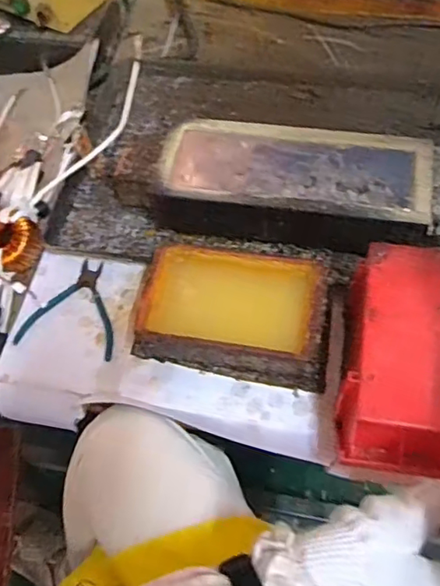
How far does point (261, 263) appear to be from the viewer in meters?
0.675

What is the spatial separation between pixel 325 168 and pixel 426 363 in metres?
0.300

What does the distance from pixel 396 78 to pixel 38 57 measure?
23.71 inches

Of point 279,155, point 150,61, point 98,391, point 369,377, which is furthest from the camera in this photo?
point 150,61

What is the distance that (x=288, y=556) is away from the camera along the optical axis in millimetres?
374

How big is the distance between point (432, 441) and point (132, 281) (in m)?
0.413

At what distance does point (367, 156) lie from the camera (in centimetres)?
72.4

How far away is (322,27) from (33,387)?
801mm

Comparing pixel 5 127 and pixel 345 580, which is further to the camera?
pixel 5 127

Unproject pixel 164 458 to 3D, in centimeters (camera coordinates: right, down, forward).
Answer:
(-5.9, 17.7, 58.3)

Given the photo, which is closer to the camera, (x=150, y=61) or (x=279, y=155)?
(x=279, y=155)

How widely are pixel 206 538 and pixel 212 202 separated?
384 mm

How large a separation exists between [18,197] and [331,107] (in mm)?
501

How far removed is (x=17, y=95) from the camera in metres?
0.997

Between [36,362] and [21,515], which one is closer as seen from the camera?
[36,362]

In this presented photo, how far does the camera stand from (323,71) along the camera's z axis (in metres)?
0.959

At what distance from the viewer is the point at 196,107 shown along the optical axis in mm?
939

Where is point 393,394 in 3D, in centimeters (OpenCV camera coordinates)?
(16.2, 9.4, 51.1)

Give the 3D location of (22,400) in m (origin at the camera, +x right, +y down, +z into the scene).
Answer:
(-0.237, 0.129, 0.666)

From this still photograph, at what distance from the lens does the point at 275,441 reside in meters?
0.598

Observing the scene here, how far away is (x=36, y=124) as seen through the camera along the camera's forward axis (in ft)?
3.176

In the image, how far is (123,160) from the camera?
762mm

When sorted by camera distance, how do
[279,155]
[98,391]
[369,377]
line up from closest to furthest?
[369,377] < [98,391] < [279,155]
